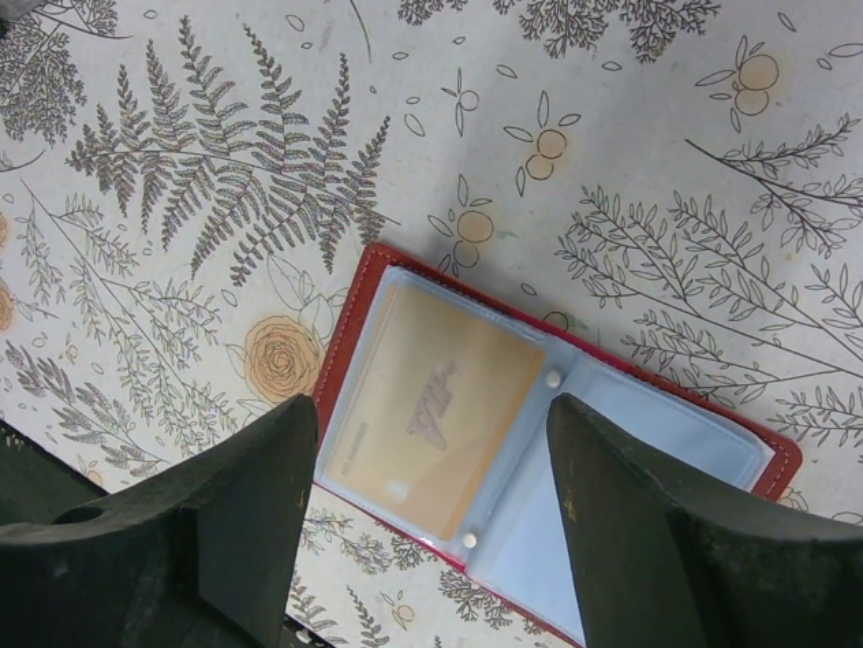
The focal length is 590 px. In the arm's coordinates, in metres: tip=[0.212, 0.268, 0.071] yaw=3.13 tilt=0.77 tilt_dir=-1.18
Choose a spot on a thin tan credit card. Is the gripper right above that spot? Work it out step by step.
Thin tan credit card: at (451, 368)
Spot straight below the gripper: (492, 359)
Error right in the picture: about -0.015 m
Error up in the picture: about -0.004 m
Picture right, in the arm's axes = (cos(yaw), sin(yaw)) = (cos(3.13), sin(3.13)) = (-1.000, 0.012)
Picture up, in the arm's axes = (-sin(yaw), cos(yaw)) = (-0.012, -1.000)
Move = error right * picture right + error up * picture up = -0.015 * (-1.000, 0.012) + (-0.004) * (-0.012, -1.000) = (0.015, 0.004) m
Goal = tip + move = (0.212, 0.268) + (0.015, 0.004) = (0.227, 0.272) m
Distance to move = sqrt(0.015^2 + 0.004^2) = 0.016 m
Lined up (within 0.02 m)? 0.016 < 0.02, so yes
